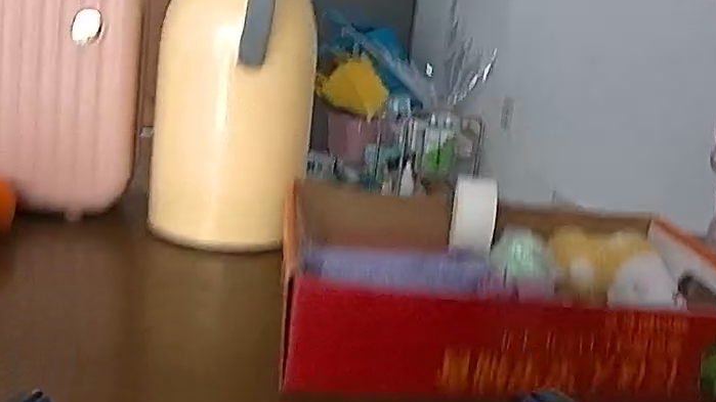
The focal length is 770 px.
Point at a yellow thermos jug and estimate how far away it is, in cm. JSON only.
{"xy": [233, 73], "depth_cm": 60.6}
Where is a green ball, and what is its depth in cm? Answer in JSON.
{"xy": [519, 257], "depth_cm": 54.4}
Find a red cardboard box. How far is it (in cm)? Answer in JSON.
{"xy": [509, 349], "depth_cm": 40.9}
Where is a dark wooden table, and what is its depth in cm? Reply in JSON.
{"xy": [171, 374], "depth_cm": 42.7}
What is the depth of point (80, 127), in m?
0.65
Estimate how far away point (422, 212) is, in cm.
61.6
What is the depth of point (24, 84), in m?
0.63
